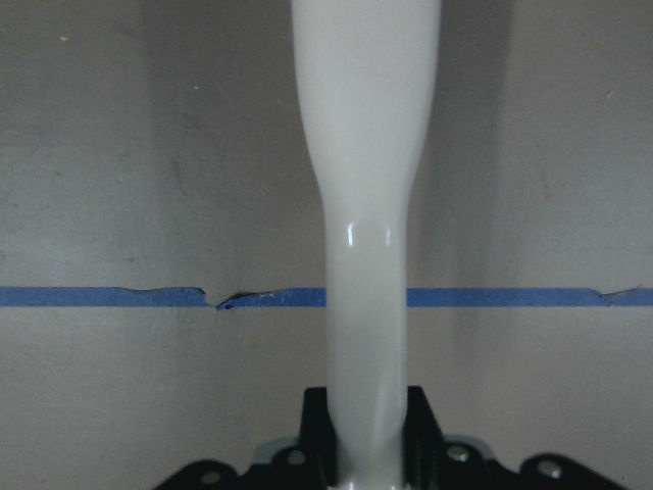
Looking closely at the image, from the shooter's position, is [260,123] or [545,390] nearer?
[260,123]

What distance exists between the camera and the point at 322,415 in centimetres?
13.7

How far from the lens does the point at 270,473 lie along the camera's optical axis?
0.109 metres

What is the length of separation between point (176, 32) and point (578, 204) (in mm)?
187

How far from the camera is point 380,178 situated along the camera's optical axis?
0.405 feet

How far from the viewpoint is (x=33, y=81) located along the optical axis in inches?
7.37

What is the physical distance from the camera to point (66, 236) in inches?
8.21

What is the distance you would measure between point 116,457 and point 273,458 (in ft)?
0.581

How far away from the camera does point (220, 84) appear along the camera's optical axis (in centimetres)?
19.1

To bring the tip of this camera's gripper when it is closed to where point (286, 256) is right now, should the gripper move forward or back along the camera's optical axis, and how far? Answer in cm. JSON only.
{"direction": "forward", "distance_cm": 5.6}

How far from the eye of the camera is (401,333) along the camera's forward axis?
0.427 feet

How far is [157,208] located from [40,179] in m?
0.049

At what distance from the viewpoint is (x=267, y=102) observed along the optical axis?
19.4 cm

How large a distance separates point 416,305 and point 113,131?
0.509ft

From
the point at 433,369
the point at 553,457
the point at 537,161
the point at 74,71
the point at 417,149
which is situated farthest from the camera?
the point at 433,369

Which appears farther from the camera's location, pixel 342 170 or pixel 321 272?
pixel 321 272

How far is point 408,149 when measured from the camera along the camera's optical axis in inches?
4.94

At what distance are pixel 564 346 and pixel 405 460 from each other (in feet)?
0.465

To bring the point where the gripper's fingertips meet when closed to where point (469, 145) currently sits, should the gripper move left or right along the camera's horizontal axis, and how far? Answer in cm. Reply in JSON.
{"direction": "right", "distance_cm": 4.9}

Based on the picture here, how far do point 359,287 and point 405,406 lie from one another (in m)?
0.037

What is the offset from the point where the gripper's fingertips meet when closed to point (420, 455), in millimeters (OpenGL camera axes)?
(13, 2, 34)

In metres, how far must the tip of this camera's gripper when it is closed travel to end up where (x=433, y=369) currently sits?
0.090

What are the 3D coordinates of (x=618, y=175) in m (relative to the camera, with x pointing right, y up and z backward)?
(0.130, 0.032, -0.212)

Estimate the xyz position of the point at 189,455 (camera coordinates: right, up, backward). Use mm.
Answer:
(-73, -111, -250)

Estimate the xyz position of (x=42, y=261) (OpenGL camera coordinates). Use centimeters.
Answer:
(-12.8, -0.7, -21.2)

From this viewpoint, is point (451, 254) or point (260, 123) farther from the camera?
point (451, 254)

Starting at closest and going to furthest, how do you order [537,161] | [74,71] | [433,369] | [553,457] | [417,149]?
1. [553,457]
2. [417,149]
3. [74,71]
4. [537,161]
5. [433,369]
